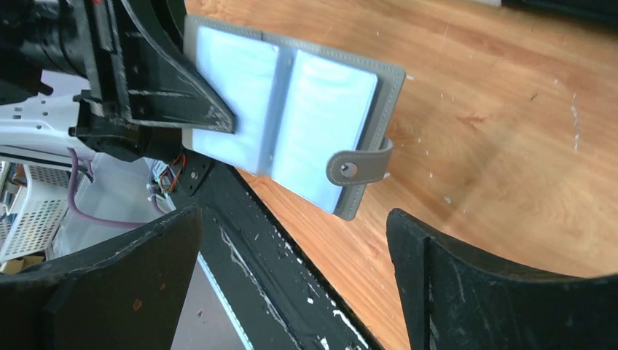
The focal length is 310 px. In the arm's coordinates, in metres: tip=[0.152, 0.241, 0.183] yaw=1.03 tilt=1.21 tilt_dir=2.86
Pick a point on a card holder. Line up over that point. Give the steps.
Card holder: at (314, 112)
Spot straight below the gripper: (407, 231)
Offset right in the picture ~ -0.013 m
Offset up in the picture ~ 0.069 m
Picture right, in the arm's axes = (cos(yaw), sin(yaw)) = (cos(1.03), sin(1.03)) = (0.515, 0.857)
Picture up, in the arm's axes = (-sin(yaw), cos(yaw)) = (-0.857, 0.515)
Move = offset right * picture right + offset up * picture up = -0.013 * (0.515, 0.857) + 0.069 * (-0.857, 0.515) = (-0.066, 0.024) m
Goal = tip + move = (0.152, 0.241) + (-0.066, 0.024) = (0.086, 0.265) m
Length of the move = sqrt((-0.066)**2 + 0.024**2) = 0.070 m
Lined up before moving (within 0.02 m)? 0.070 >= 0.02, so no
